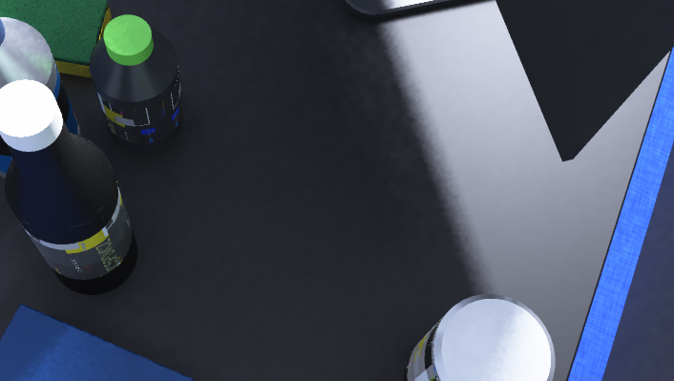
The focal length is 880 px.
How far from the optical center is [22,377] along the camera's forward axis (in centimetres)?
54.4

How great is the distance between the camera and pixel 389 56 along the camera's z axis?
715mm

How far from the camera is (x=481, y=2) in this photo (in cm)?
74.4

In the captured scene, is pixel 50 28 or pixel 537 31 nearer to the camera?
pixel 537 31

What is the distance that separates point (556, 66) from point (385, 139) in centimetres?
16.2

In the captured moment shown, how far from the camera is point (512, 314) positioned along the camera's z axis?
1.743 feet

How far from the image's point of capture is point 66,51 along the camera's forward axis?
657mm

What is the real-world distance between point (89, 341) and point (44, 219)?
0.11 metres

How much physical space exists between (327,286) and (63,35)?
27.3cm

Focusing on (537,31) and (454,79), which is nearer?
(537,31)

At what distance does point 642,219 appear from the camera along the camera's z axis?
1.69m

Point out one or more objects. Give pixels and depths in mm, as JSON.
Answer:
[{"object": "block", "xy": [78, 372], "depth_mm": 549}, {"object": "bottle", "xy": [63, 192], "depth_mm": 470}, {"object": "can", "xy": [481, 361], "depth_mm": 519}]

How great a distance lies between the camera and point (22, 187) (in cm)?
46.9

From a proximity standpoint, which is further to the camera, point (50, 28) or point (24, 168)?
point (50, 28)

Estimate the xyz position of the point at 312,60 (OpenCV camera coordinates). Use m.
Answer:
(-0.019, -0.104, 0.706)

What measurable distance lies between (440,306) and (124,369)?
0.23 meters

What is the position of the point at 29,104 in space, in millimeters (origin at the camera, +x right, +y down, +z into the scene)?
(-145, -41, 417)

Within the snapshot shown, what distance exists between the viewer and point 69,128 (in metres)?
0.62
